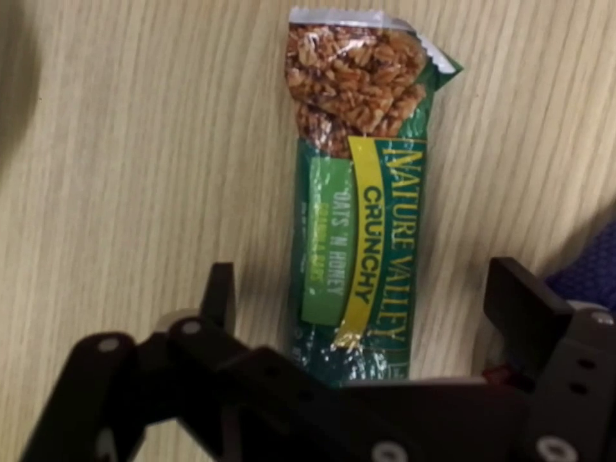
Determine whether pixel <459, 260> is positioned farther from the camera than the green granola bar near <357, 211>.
yes
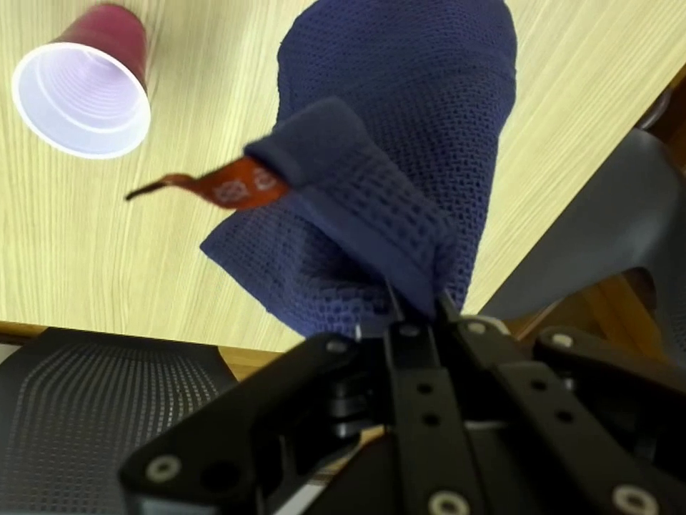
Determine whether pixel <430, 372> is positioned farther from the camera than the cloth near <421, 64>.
no
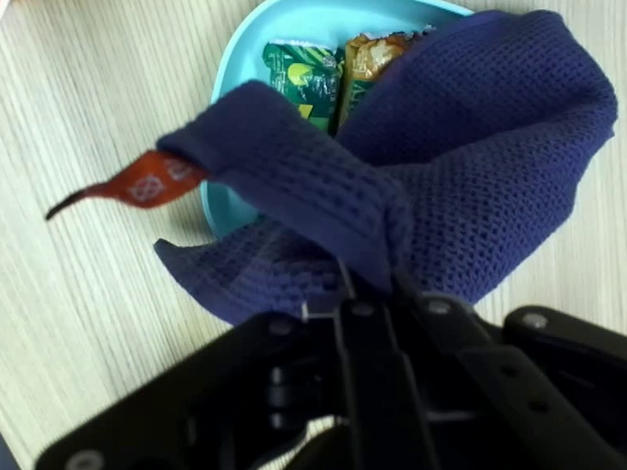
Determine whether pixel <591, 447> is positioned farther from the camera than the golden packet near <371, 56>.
no
